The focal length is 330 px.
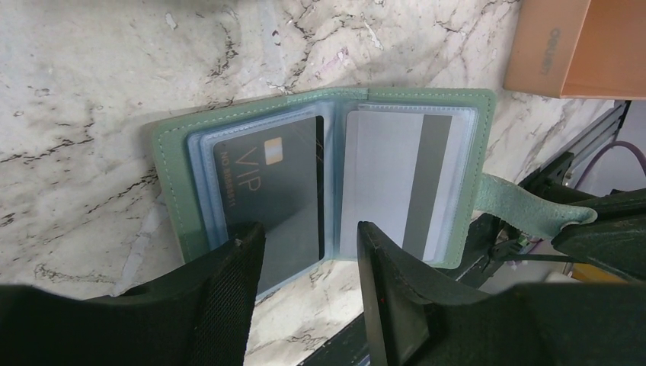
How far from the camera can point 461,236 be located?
17.6 centimetres

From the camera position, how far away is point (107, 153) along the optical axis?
0.111 m

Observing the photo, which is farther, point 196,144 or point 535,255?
point 535,255

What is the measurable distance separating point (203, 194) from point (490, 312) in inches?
4.37

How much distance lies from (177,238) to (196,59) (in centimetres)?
6.7

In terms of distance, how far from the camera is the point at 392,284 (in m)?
0.080

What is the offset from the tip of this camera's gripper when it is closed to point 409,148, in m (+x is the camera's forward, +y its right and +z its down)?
(0.006, 0.047, -0.037)

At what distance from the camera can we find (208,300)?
7.7 centimetres

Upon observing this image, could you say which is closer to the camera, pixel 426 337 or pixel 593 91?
pixel 426 337

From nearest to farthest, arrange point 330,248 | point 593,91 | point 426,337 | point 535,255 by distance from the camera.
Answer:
point 426,337, point 330,248, point 593,91, point 535,255

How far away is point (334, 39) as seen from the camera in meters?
0.151

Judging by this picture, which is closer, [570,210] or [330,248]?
[570,210]

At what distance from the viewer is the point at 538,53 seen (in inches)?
9.59

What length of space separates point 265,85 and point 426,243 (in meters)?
0.116

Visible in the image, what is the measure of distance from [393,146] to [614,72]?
226mm

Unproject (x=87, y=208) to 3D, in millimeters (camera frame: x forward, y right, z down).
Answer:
(113, -83, 7)

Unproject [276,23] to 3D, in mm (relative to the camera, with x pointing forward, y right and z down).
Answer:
(132, -20, -66)

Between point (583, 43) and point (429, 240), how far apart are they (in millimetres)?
224

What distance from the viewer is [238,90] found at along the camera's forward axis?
132 mm

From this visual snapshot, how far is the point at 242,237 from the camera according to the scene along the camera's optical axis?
120 mm

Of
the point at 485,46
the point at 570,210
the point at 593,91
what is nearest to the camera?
the point at 570,210

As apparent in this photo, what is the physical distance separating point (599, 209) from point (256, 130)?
0.492 feet

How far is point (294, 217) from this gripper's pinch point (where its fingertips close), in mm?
15

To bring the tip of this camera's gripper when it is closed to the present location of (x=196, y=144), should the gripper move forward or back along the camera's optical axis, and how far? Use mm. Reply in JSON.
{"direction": "back", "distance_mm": 30}

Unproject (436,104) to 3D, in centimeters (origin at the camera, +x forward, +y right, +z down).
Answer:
(14.6, 4.9, -3.7)

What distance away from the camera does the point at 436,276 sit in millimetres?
85

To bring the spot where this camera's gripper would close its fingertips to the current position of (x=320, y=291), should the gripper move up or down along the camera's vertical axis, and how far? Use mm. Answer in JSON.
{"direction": "down", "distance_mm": 50}
